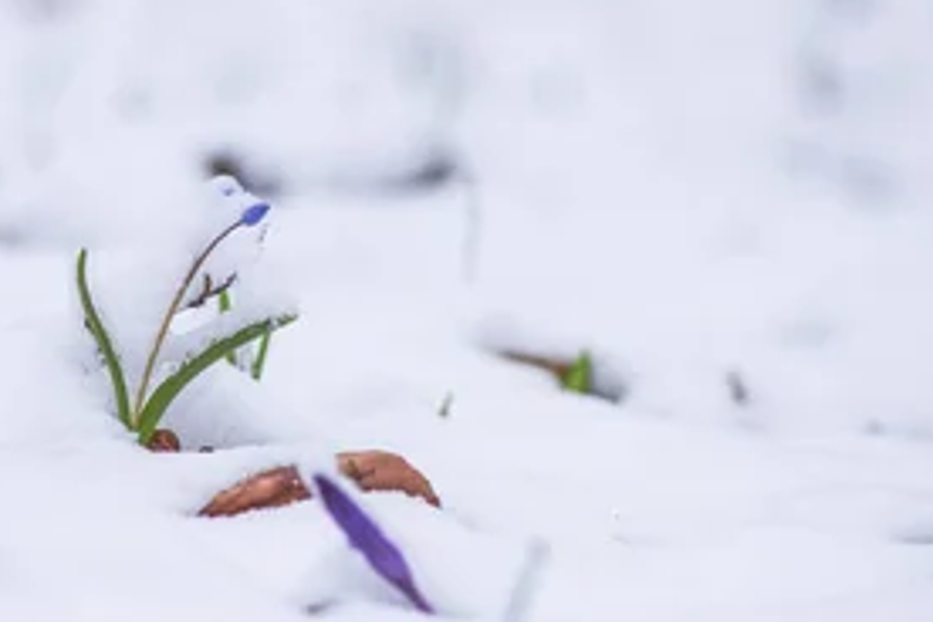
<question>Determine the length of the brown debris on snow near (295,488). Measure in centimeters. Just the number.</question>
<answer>5.8</answer>
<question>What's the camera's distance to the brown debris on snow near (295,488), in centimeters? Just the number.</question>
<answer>46.0</answer>
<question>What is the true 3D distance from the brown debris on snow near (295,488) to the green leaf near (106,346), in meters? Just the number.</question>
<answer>0.064</answer>
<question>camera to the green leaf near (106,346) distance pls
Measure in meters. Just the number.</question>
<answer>0.473</answer>
